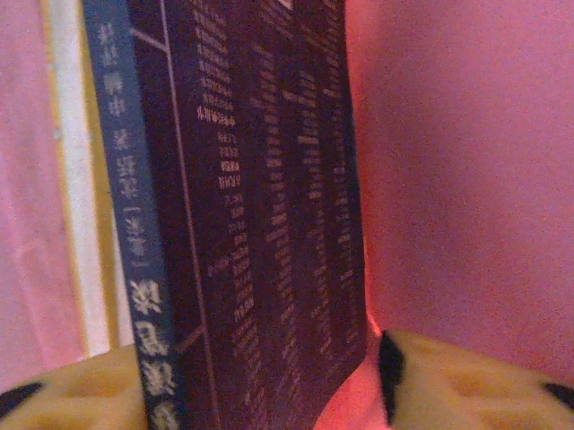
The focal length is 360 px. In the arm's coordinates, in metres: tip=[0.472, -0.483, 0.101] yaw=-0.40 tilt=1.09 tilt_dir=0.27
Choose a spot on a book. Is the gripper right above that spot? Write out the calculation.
Book: at (224, 96)
Going straight down, the gripper lands at: (289, 345)
Offset right in the picture ≈ -0.033 m
Offset up in the picture ≈ 0.055 m
Picture right, in the arm's axes = (cos(yaw), sin(yaw)) = (cos(-0.40), sin(-0.40)) = (0.921, -0.389)
Picture up, in the arm's axes = (-sin(yaw), cos(yaw)) = (0.389, 0.921)
Move = offset right · picture right + offset up · picture up = -0.033 · (0.921, -0.389) + 0.055 · (0.389, 0.921) = (-0.009, 0.063) m
Target = tip + move = (0.472, -0.483) + (-0.009, 0.063) = (0.463, -0.420) m
Length of the move = √((-0.009)² + 0.063²) = 0.064 m
Lined up (within 0.02 m)? 0.064 ≥ 0.02, so no
